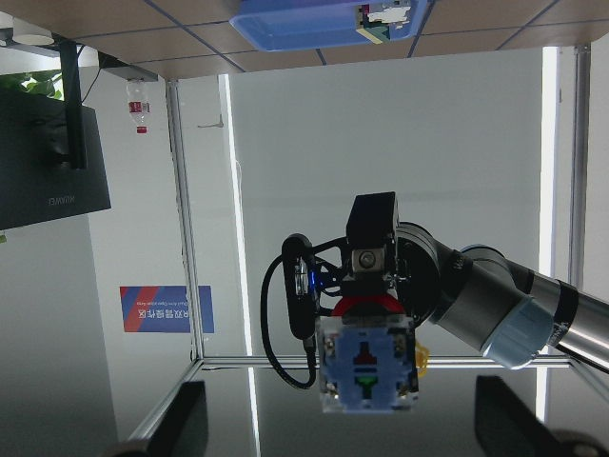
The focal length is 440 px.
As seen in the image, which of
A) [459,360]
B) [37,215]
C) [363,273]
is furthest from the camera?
[459,360]

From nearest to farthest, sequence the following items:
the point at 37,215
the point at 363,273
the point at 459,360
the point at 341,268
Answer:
the point at 363,273
the point at 341,268
the point at 37,215
the point at 459,360

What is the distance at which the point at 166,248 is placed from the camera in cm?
264.5

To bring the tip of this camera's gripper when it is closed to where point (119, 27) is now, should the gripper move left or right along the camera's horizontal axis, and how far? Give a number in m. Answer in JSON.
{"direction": "left", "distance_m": 0.371}

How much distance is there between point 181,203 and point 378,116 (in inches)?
55.34

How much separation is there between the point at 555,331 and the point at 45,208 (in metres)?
1.12

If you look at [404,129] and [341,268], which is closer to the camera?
[341,268]

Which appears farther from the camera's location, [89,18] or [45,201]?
[45,201]

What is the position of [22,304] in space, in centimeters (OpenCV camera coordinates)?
(-185.1, 49.3, 287.2)

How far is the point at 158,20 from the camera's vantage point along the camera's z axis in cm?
82.2

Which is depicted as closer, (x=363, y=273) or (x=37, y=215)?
(x=363, y=273)

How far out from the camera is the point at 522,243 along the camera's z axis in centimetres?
241.6

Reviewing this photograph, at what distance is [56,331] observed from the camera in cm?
287.2

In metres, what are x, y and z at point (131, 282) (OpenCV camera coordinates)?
(-1.073, 0.330, 2.720)

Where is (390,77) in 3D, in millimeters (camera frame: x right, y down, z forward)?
(451, -810, 2374)

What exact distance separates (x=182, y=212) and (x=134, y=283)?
1536mm

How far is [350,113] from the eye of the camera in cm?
244.0

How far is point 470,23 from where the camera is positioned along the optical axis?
37.52 inches

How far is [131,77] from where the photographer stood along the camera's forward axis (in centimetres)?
132.4

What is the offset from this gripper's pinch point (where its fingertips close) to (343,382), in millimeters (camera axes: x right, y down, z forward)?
(3, 4, 17)

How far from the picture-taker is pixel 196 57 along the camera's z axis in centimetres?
111.5

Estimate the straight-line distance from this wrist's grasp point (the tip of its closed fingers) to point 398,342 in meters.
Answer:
0.03

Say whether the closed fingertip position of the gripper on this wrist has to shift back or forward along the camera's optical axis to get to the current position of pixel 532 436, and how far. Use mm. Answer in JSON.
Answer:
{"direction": "back", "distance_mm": 50}

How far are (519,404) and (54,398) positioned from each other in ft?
11.53

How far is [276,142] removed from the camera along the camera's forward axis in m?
2.53

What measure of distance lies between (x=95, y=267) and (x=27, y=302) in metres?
0.57

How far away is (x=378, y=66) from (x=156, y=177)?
1.40m
